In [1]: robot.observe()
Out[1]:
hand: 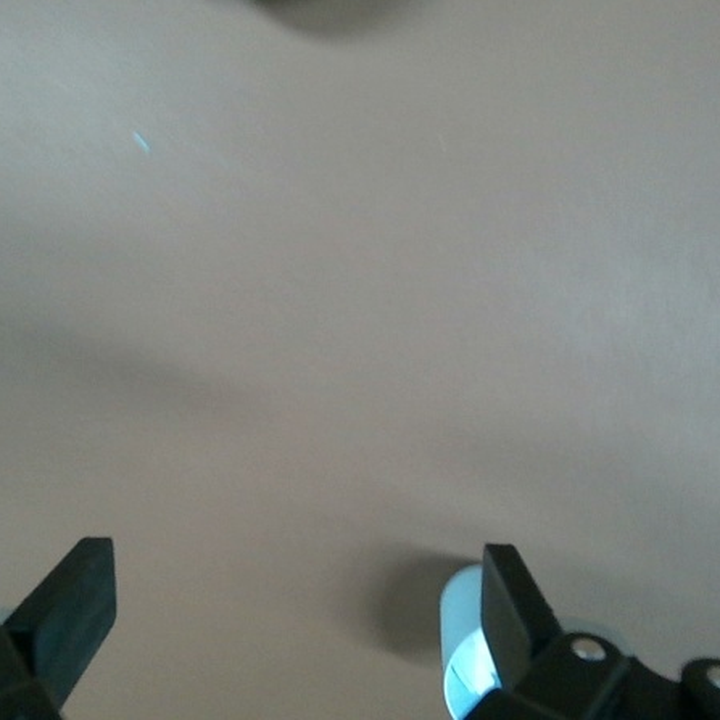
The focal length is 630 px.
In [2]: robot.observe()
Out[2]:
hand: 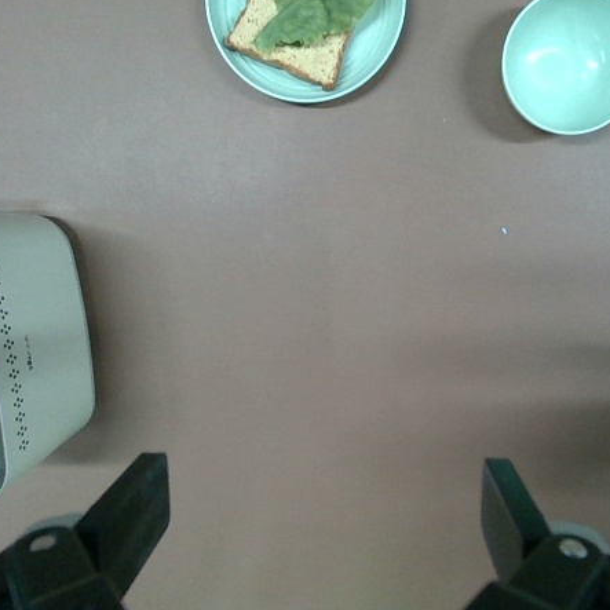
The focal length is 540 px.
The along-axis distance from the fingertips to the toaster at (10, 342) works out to 29.6 centimeters.
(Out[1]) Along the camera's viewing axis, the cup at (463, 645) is 31.6 centimeters out.
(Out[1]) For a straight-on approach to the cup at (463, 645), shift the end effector 7.4 centimeters right and 10.6 centimeters down.
